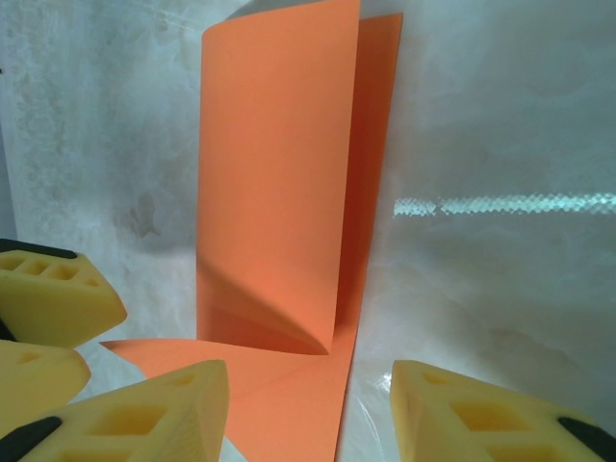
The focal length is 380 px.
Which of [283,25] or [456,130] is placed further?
[283,25]

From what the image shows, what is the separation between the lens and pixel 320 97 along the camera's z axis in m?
0.117

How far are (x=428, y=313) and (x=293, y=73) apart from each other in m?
0.085

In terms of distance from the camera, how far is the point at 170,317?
22.4 cm

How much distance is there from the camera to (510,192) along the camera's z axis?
0.287 feet

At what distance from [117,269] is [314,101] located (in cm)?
22.6

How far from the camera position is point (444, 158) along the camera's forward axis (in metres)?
0.098

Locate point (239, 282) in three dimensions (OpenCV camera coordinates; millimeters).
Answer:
(-28, 19, 155)

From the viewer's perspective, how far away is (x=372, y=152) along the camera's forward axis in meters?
0.112

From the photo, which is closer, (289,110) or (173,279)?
(289,110)

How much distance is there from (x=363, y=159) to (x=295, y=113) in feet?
0.094

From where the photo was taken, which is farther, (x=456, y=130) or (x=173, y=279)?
(x=173, y=279)

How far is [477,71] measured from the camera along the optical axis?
90mm

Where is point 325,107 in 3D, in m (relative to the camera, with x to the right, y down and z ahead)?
(0.005, -0.039, 0.116)

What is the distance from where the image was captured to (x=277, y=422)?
156mm

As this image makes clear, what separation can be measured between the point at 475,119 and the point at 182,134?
0.476ft

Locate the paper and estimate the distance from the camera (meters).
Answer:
(274,173), 0.133 meters

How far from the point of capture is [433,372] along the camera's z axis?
82 millimetres
